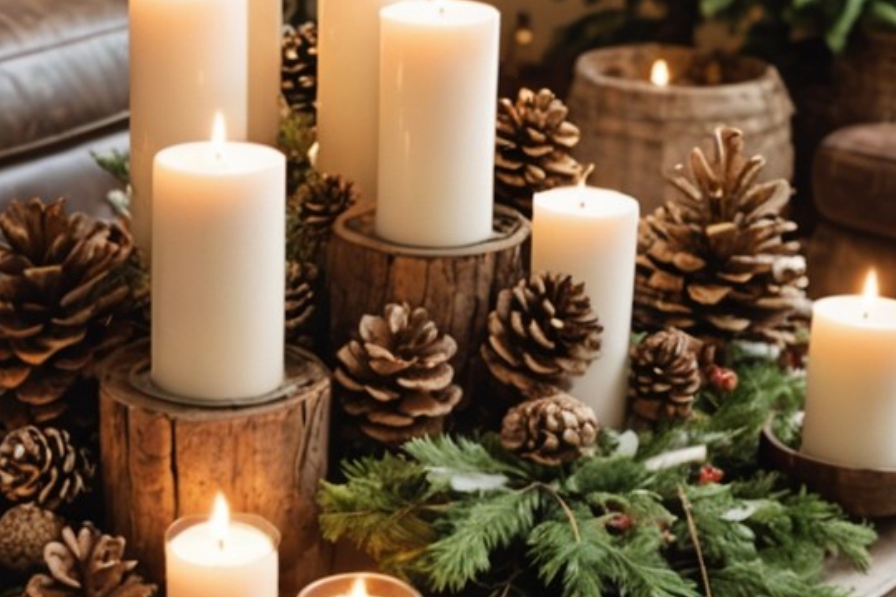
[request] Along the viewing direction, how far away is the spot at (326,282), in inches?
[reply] Approximately 87.9 inches.
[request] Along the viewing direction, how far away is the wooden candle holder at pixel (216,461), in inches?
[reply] Approximately 82.3 inches.
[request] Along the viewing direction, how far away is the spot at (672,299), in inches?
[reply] Approximately 93.6 inches.
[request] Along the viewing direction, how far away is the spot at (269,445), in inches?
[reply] Approximately 82.8 inches.
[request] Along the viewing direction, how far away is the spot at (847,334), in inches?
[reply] Approximately 89.5 inches.
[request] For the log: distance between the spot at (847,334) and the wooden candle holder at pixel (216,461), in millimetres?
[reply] The distance is about 457 millimetres.
